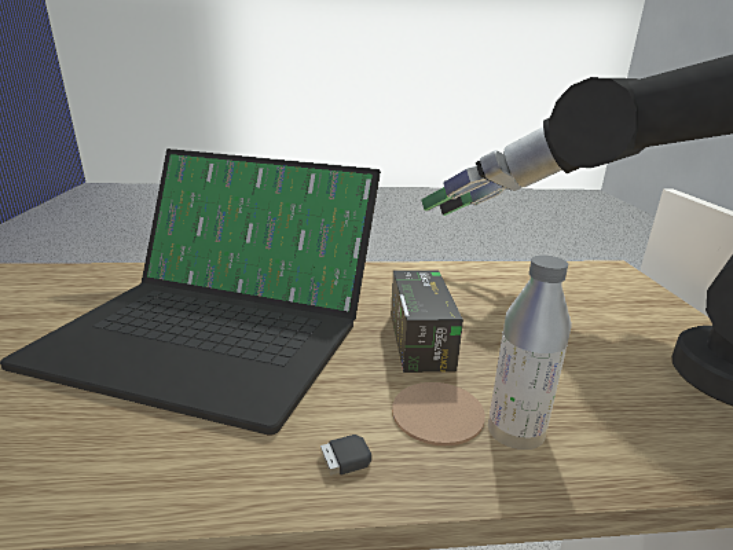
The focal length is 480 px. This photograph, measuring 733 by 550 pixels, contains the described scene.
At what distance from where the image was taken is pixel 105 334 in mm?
598

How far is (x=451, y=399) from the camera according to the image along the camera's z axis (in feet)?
1.659

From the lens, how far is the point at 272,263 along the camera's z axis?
2.247ft

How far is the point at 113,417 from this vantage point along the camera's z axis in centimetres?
47.9

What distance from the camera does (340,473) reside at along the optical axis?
41.1cm

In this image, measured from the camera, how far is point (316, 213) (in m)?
0.676

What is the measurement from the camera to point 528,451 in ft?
1.451

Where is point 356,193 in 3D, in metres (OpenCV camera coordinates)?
(-0.013, -0.112, 0.664)

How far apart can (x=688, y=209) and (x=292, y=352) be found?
27.81 inches

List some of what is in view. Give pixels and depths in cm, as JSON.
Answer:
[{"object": "laptop", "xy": [226, 293], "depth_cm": 69.9}, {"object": "coaster", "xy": [438, 414], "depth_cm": 48.3}, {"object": "plug", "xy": [345, 454], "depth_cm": 41.9}, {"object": "bottle", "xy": [531, 358], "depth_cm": 40.5}]

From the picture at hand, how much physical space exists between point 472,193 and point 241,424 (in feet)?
1.707

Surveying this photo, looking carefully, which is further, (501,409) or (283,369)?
(283,369)

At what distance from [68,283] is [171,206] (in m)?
0.201

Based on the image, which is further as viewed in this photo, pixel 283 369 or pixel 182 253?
pixel 182 253

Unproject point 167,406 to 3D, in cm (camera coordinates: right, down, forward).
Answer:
(-19.8, 13.1, 48.3)

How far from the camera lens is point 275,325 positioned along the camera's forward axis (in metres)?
0.626

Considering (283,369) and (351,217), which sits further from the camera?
(351,217)

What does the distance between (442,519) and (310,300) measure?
0.358 meters
